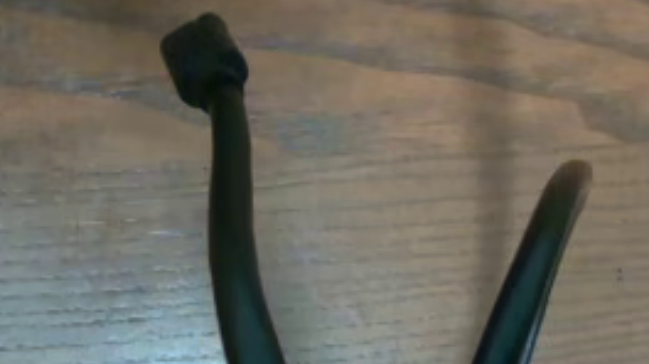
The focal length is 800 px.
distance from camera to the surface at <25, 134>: 17.4 cm
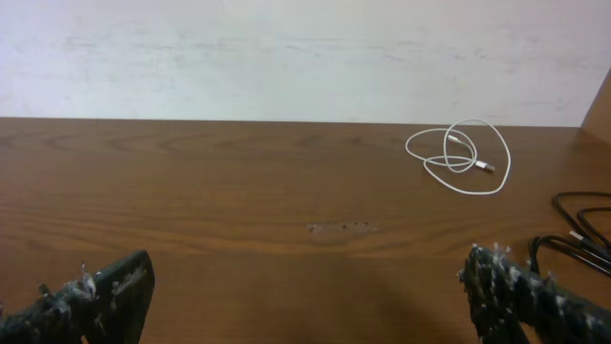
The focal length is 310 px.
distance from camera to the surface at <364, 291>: 28.6 cm
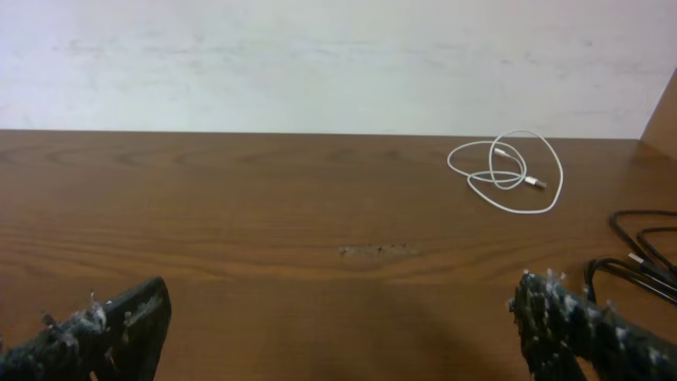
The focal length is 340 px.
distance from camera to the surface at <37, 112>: 60.4 cm
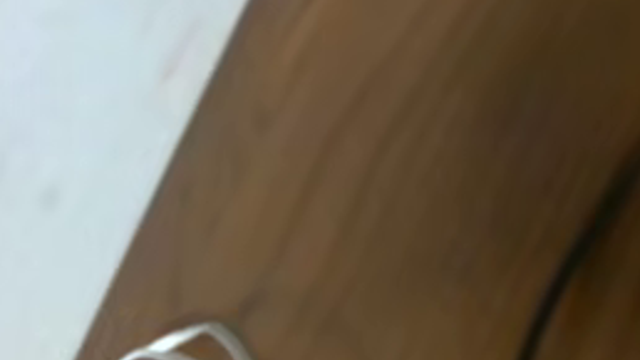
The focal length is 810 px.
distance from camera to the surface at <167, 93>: 39.5 cm
